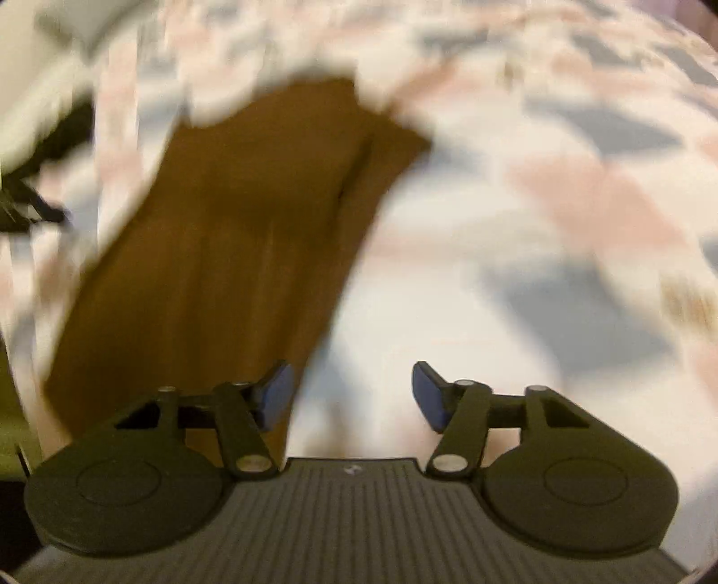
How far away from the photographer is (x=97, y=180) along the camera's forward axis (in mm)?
449

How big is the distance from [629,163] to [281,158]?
15.22 inches

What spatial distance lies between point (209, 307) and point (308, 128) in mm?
224

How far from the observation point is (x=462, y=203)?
0.281 metres

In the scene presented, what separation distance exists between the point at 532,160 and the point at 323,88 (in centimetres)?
27.4

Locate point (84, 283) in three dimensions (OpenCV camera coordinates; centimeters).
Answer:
(-38.9, -1.1, 35.3)

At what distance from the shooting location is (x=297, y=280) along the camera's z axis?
277 mm

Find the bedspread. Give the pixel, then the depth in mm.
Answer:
(561, 225), 251 mm

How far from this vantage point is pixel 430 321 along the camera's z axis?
0.243m

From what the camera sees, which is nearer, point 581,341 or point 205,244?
point 581,341

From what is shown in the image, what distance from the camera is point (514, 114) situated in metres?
0.308

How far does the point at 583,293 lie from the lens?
0.227 metres

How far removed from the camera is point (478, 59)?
1.161 ft

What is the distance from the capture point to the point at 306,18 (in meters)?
0.532

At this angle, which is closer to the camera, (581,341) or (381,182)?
(581,341)

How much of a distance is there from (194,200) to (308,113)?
0.171 meters

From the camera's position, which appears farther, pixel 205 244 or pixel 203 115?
pixel 203 115

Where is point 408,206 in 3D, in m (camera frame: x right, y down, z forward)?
(0.044, -0.077, 0.291)
